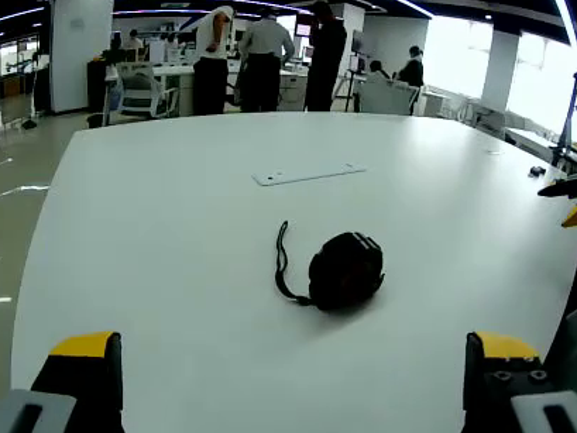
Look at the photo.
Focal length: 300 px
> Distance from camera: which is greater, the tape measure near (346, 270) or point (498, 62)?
Point (498, 62).
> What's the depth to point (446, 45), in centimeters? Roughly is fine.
505 centimeters.
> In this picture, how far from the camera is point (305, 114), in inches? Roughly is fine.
49 inches.
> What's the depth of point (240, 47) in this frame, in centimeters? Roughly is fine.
276 centimeters.
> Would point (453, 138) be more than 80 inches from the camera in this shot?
No.
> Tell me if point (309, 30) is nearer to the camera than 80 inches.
No.
